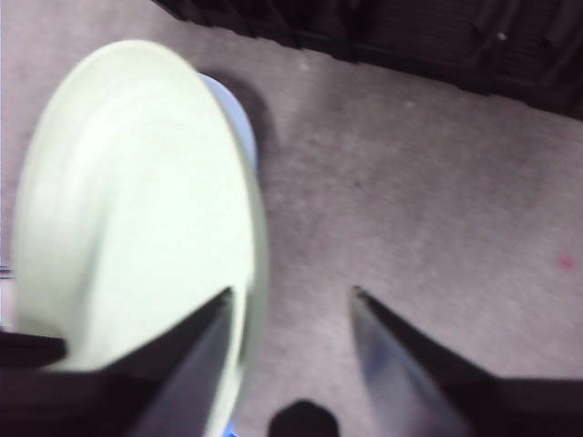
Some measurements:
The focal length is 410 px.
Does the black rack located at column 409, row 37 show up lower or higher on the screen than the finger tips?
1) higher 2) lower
1
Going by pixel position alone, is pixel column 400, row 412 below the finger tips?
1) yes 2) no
1
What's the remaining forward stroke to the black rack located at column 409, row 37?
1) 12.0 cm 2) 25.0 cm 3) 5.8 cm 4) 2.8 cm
2
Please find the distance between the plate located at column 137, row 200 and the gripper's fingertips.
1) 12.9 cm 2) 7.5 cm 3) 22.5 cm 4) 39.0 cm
1
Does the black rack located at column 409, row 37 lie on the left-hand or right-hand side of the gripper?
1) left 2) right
2
